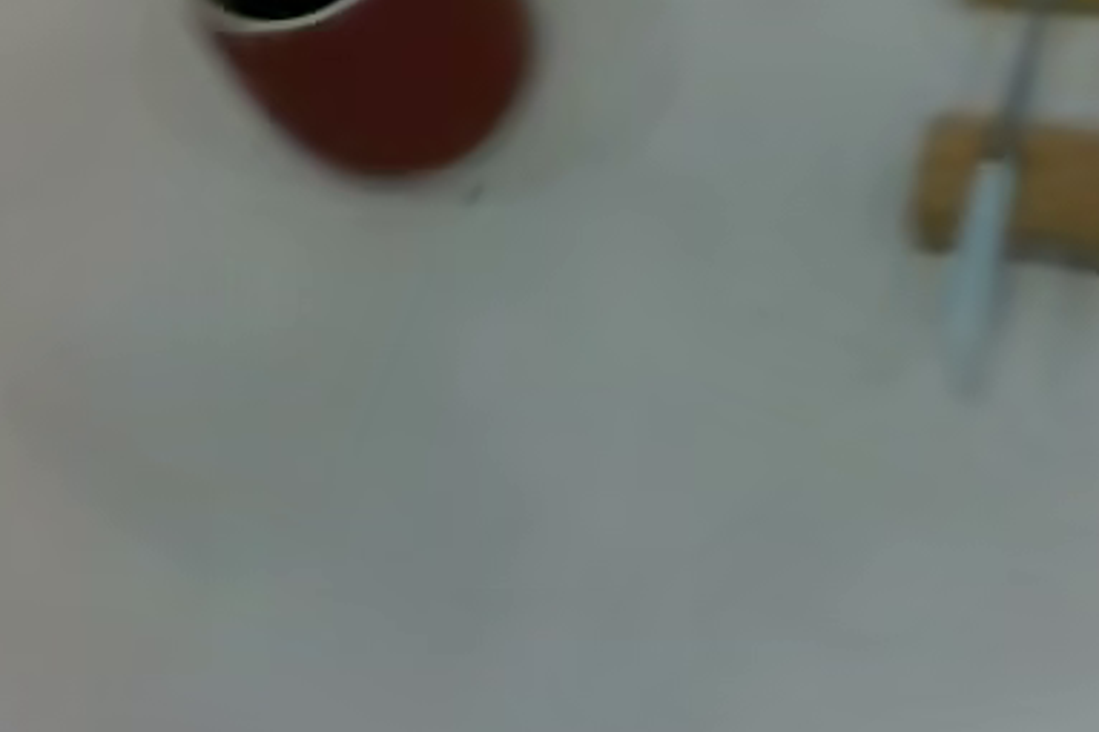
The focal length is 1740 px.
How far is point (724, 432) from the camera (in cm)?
51.2
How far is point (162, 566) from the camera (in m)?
0.543
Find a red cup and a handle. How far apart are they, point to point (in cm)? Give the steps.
Red cup: pixel (391, 70), depth: about 49.8 cm
Handle: pixel (971, 294), depth: about 50.4 cm
Offset across the image: about 17.8 cm
Depth offset = 50.4 - 49.8 = 0.6 cm
Total distance = sqrt(offset across the image^2 + depth offset^2) = sqrt(17.8^2 + 0.6^2) = 17.8 cm
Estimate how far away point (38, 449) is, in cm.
56.8
